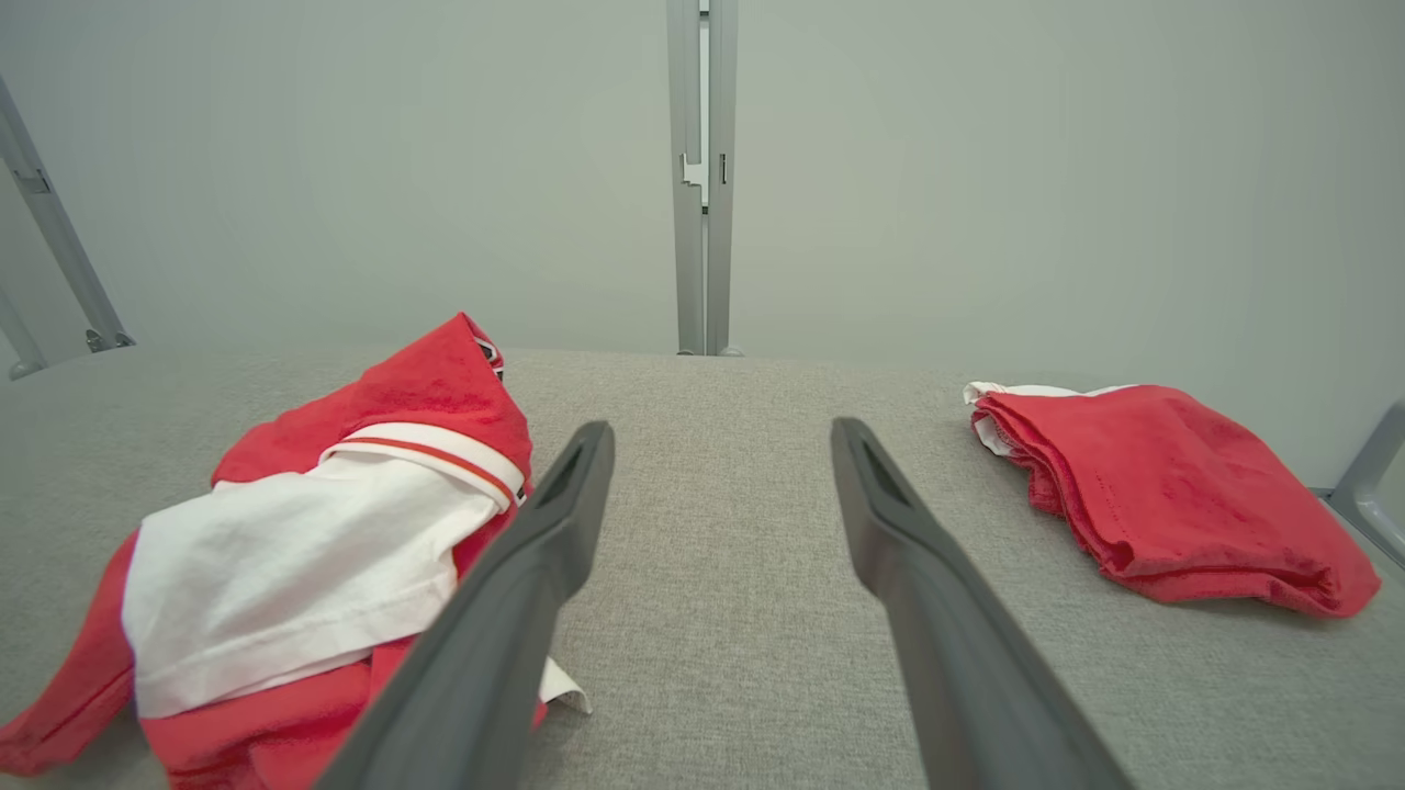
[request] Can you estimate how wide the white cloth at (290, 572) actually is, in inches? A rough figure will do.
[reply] approx. 3 in
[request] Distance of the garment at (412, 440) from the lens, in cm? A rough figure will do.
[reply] approx. 23 cm
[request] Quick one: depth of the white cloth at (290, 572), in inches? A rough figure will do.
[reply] approx. 8 in
